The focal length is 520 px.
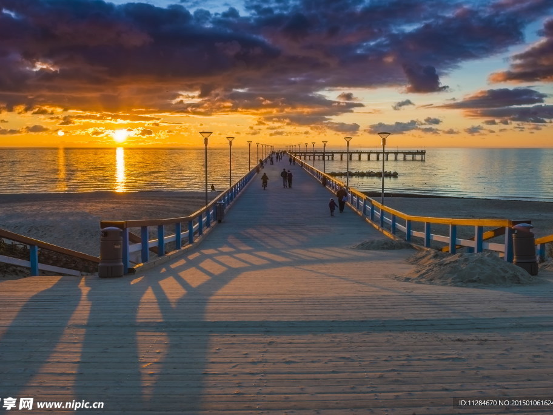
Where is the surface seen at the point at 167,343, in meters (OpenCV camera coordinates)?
(-1.02, 1.26, 4.82)

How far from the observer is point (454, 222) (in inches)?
434

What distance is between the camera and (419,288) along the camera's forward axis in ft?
22.7

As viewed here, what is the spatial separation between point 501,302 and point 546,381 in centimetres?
221

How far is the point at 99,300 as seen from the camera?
250 inches

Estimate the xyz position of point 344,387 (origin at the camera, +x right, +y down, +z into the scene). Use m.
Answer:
(0.51, 1.35, 3.86)

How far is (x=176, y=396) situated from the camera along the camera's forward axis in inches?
148

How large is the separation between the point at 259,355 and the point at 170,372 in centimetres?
78

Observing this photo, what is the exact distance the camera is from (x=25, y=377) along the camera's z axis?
404 centimetres

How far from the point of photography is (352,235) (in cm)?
1599

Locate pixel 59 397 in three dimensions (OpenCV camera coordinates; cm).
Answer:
(-156, 136, 373)

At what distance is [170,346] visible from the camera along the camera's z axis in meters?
4.74

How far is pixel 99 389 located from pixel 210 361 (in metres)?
0.92

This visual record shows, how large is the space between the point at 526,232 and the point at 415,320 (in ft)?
12.6

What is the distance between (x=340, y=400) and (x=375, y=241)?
9682 millimetres

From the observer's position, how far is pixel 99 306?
19.8 feet

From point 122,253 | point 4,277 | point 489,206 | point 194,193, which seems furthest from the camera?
point 194,193

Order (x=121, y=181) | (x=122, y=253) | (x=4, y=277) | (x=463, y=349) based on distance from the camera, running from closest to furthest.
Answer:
(x=463, y=349) < (x=122, y=253) < (x=4, y=277) < (x=121, y=181)

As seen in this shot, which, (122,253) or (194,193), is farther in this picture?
(194,193)

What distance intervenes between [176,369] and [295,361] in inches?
38.8

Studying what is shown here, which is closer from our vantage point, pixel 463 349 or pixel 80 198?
pixel 463 349

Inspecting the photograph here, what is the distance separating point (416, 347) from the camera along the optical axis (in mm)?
4586

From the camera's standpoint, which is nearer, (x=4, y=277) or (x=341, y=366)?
(x=341, y=366)
